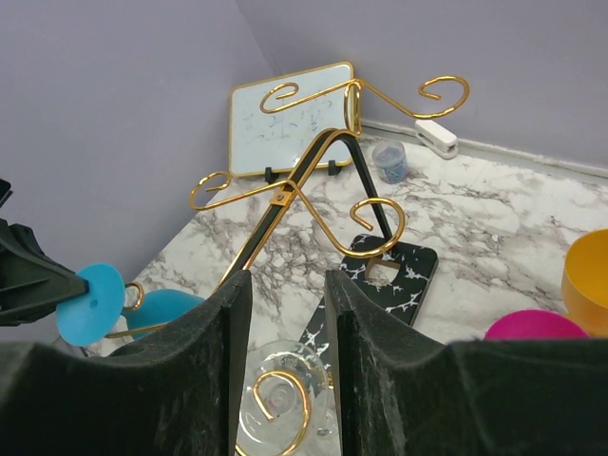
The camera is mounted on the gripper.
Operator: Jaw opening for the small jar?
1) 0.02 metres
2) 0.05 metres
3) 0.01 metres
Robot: 2)
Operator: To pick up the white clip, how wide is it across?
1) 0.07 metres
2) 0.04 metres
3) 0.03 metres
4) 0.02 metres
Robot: 2)
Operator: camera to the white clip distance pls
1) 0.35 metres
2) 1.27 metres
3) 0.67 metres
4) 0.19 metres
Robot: 3)
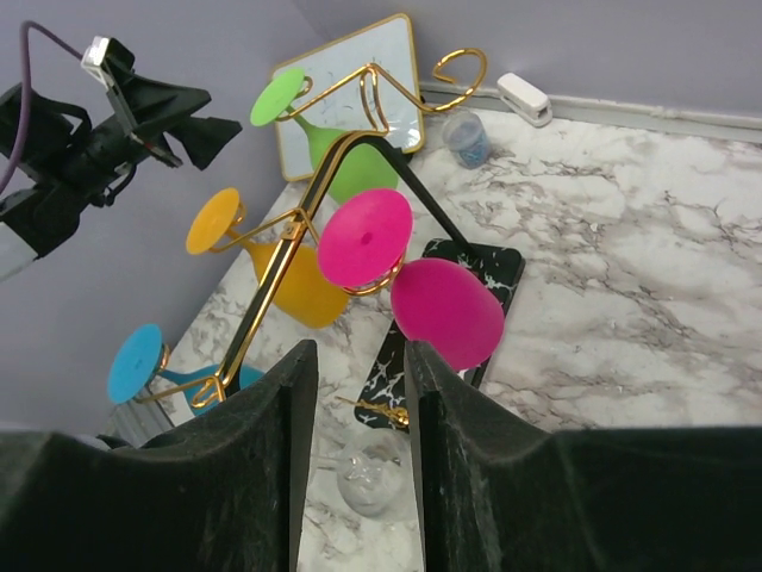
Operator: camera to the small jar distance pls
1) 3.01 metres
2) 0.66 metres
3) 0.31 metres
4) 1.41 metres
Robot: 2)
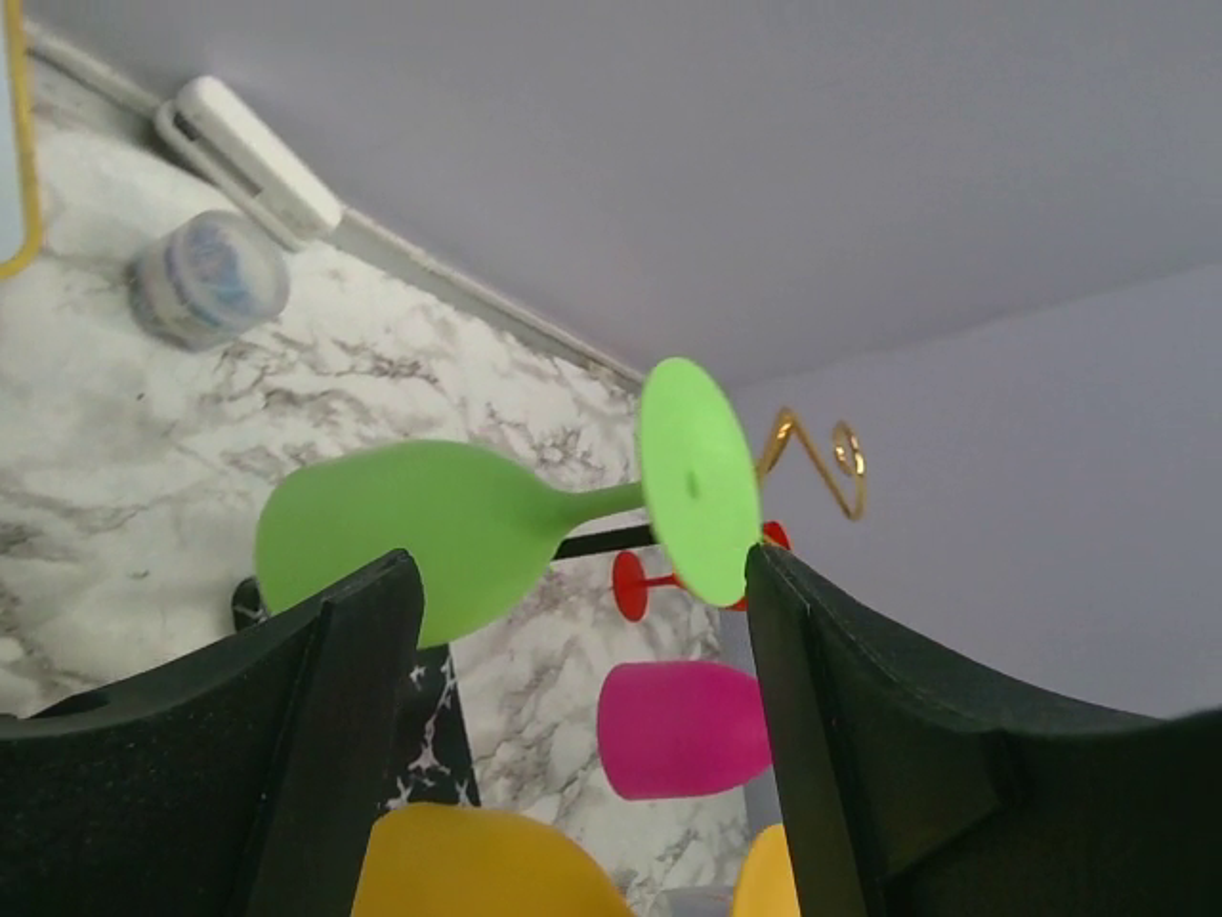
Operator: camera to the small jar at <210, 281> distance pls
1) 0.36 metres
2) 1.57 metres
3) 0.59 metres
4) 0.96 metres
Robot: 1)
